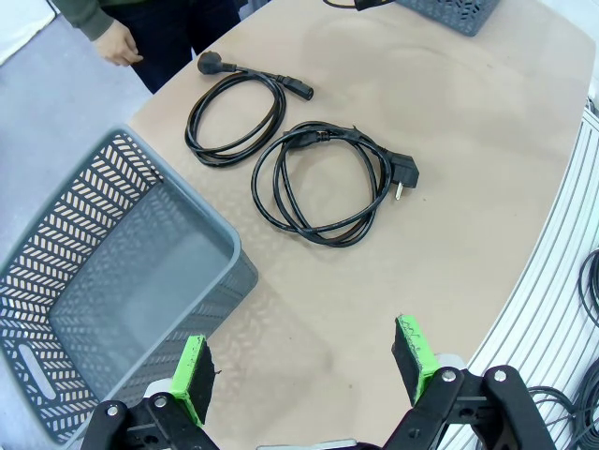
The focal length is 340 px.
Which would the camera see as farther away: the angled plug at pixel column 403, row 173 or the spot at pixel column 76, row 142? spot at pixel column 76, row 142
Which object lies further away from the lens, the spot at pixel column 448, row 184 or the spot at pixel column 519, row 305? spot at pixel column 519, row 305
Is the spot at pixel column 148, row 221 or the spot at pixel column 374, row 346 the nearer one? spot at pixel column 374, row 346
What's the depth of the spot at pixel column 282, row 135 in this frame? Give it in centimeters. 45.0
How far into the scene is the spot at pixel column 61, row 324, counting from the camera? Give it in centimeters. 39.0
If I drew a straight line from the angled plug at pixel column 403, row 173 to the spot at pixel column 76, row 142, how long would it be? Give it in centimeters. 179.9
